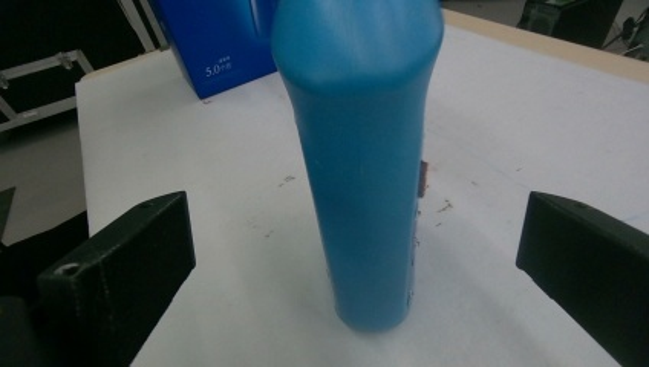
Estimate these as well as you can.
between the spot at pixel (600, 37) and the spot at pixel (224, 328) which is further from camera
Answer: the spot at pixel (600, 37)
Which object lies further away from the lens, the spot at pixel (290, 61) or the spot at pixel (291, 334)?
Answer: the spot at pixel (291, 334)
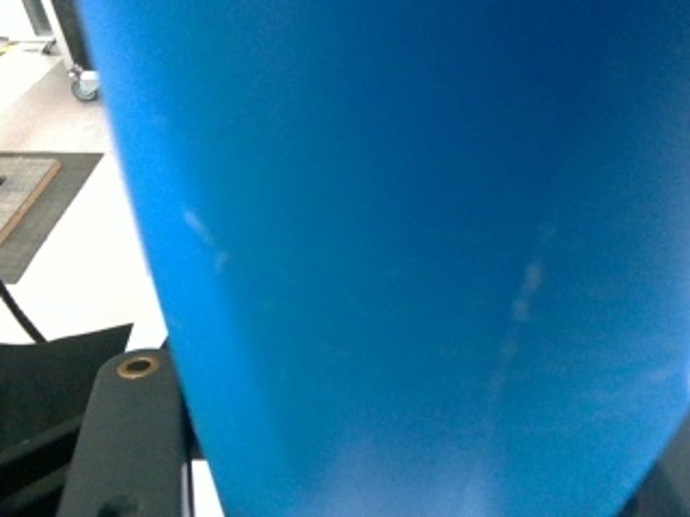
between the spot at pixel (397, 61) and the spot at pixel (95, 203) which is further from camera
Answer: the spot at pixel (95, 203)
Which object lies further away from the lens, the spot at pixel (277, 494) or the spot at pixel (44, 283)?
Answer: the spot at pixel (44, 283)
